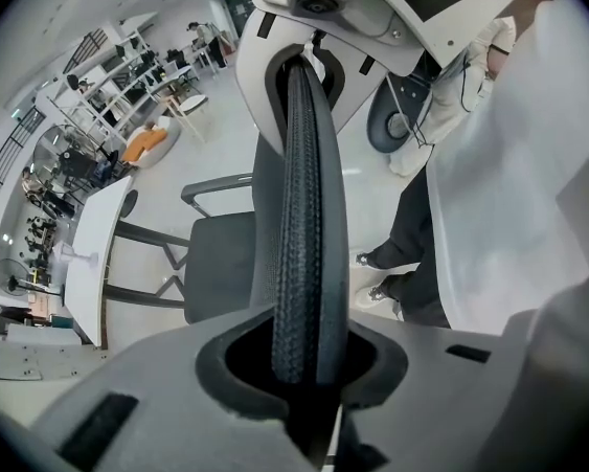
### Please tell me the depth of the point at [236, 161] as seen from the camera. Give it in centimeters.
Around 142.7 cm.

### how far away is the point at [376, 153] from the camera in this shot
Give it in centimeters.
Around 122.4 cm.

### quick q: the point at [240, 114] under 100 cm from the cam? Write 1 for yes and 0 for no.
0

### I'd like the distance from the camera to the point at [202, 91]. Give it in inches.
Around 88.5 in.

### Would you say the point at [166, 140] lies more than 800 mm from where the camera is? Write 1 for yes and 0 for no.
1

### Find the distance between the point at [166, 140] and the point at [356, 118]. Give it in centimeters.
Around 244.7 cm.

